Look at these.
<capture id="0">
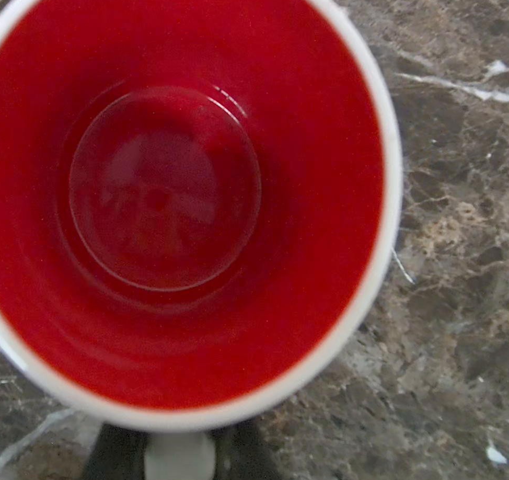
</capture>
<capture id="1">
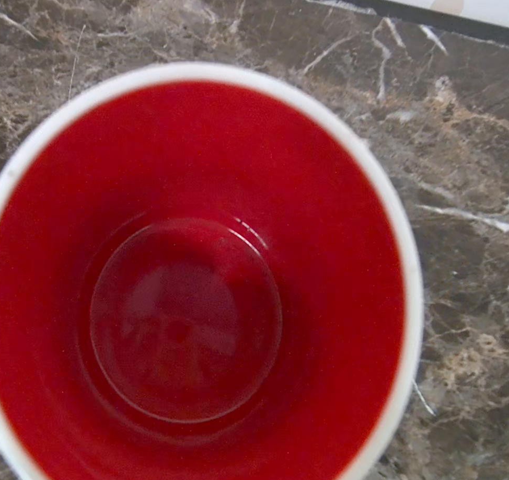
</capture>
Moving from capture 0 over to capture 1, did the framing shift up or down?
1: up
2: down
1
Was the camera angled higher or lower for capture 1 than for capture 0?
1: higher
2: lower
1
